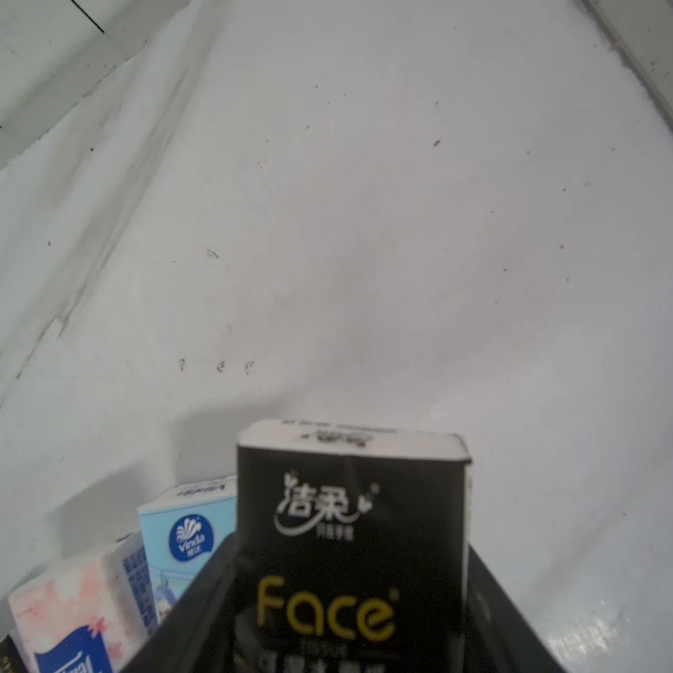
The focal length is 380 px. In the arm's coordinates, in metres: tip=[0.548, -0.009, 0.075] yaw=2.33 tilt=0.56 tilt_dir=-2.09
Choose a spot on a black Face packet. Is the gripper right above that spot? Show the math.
Black Face packet: at (350, 524)
Spot straight below the gripper: (347, 551)
Gap right in the image: about 0.005 m
Gap up in the image: about 0.017 m
Image right, in the arm's axes = (cos(yaw), sin(yaw)) = (cos(2.33), sin(2.33)) = (-0.688, 0.725)
Image up, in the arm's axes = (-sin(yaw), cos(yaw)) = (-0.725, -0.688)
Move = gap right * image right + gap up * image up = 0.005 * (-0.688, 0.725) + 0.017 * (-0.725, -0.688) = (-0.016, -0.008) m
Goal = tip + move = (0.548, -0.009) + (-0.016, -0.008) = (0.532, -0.017) m
Distance to move = sqrt((-0.016)^2 + (-0.008)^2) = 0.018 m
Lined up (within 0.02 m)? 0.018 < 0.02, so yes
